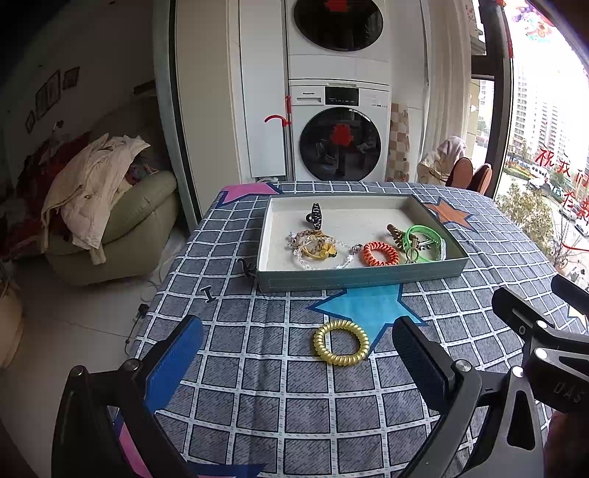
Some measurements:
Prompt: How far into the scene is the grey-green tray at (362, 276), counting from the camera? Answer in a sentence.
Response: The grey-green tray at (362, 276) has a depth from the camera of 10.2 inches.

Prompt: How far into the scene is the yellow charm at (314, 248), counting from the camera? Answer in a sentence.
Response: The yellow charm at (314, 248) has a depth from the camera of 12.8 inches.

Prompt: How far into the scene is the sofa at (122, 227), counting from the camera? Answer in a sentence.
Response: The sofa at (122, 227) has a depth from the camera of 30.0 inches.

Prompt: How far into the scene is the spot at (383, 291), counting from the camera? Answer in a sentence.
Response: The spot at (383, 291) has a depth from the camera of 10.4 inches.

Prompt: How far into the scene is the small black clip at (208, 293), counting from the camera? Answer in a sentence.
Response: The small black clip at (208, 293) has a depth from the camera of 10.9 inches.

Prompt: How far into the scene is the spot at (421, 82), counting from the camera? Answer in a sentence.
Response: The spot at (421, 82) has a depth from the camera of 40.9 inches.

